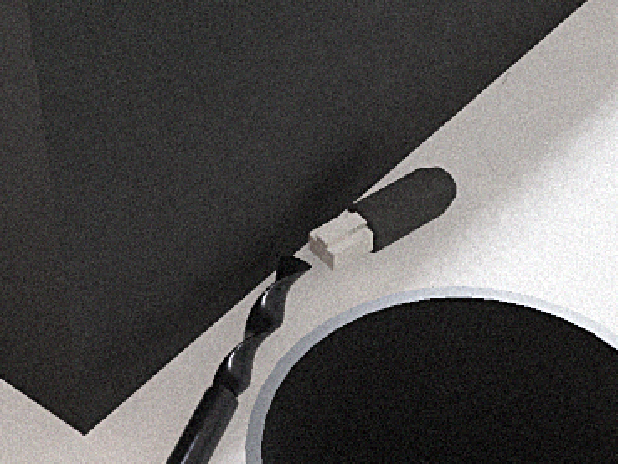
Tell me which of pixel (245, 128) and pixel (598, 417) sits nearer to the lens. Tell me briefly. Pixel (598, 417).
So how far away from us is the plug near (384, 216) in this picture? Answer in a sentence. I'd say 0.528 m.
Looking at this photo, is pixel (277, 421) farther from the camera than pixel (29, 228)? (yes/no) no
Which is farther away in this picture, pixel (46, 149) or pixel (479, 17)? Answer in a sentence. Pixel (479, 17) sits farther back.
What's the camera's distance to pixel (248, 377)? Answer in a sentence. That's 0.496 m.
